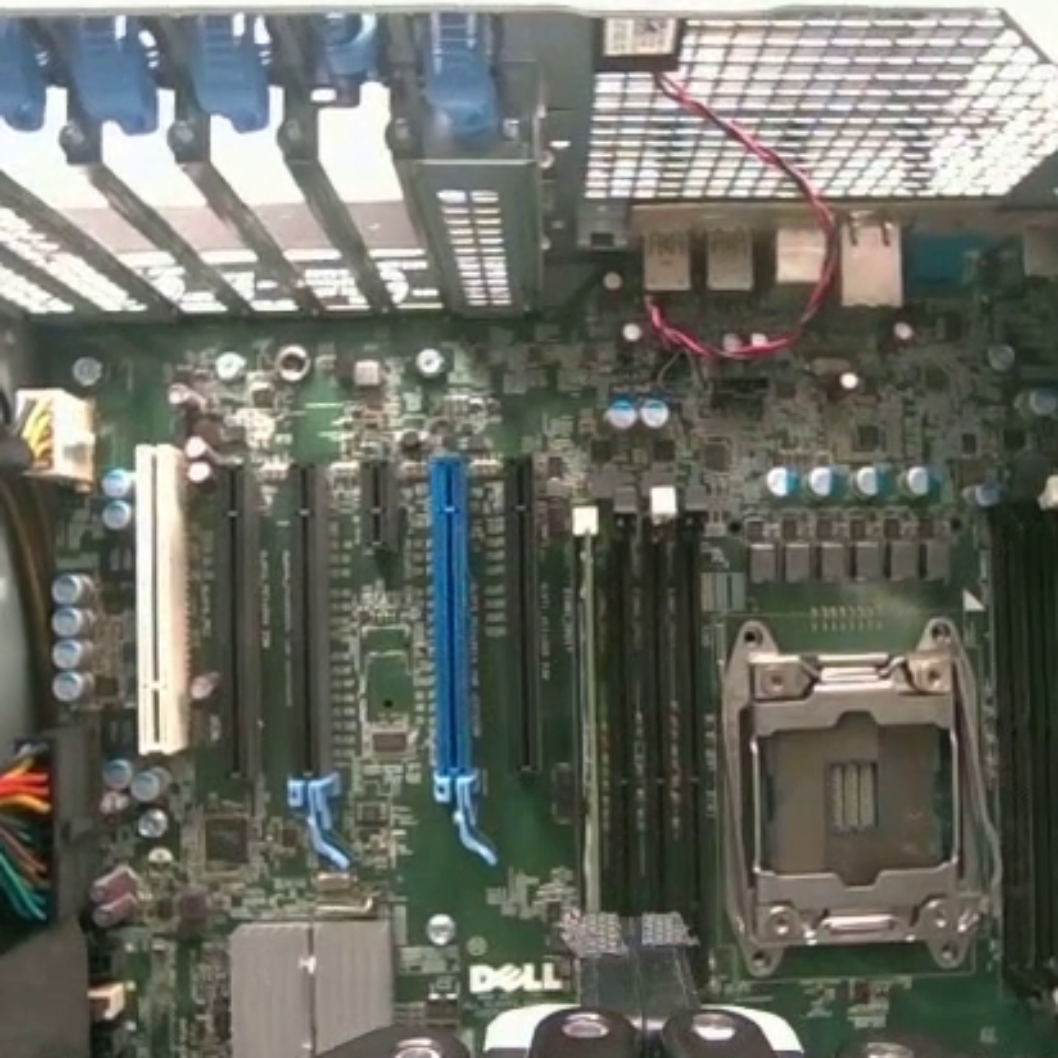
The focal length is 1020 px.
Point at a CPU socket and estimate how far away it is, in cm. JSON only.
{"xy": [856, 825], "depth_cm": 29.7}
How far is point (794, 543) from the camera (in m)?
0.30
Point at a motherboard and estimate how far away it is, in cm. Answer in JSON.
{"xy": [504, 645], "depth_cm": 29.6}
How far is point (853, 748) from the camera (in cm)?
29.6
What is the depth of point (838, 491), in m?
0.30
